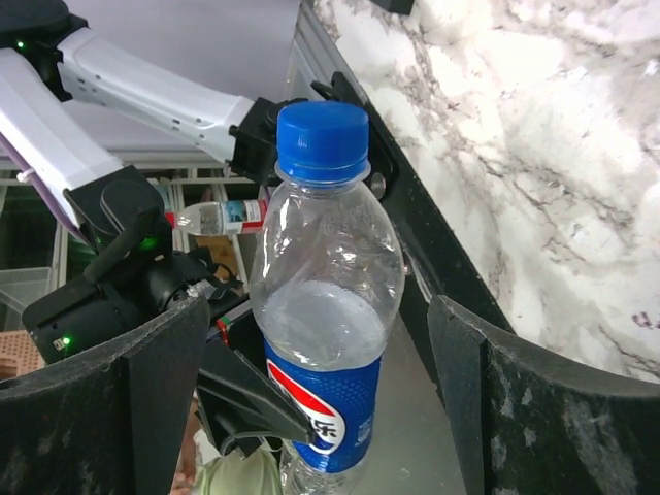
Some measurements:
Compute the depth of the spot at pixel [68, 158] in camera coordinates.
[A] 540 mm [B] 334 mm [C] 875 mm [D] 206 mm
B
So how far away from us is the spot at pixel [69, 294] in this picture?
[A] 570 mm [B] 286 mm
B
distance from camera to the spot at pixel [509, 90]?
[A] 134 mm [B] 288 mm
B
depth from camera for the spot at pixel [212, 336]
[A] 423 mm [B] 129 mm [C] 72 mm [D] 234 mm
D
